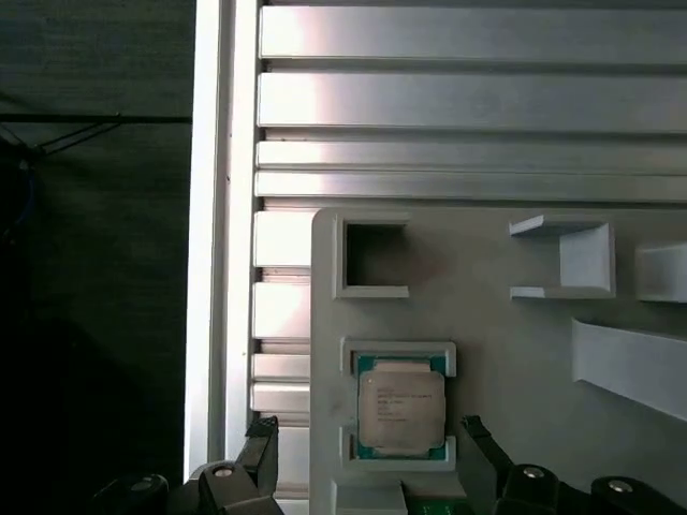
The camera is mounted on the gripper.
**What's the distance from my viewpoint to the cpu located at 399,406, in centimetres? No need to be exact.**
It's about 21cm away.

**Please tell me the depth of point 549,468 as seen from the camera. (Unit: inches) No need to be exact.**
Close to 9in.

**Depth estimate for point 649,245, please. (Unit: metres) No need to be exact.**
Roughly 0.23m from the viewpoint.

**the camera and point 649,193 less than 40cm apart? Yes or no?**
yes

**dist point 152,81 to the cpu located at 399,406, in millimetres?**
Roughly 1191mm.

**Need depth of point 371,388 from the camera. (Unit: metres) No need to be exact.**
Maybe 0.21m.

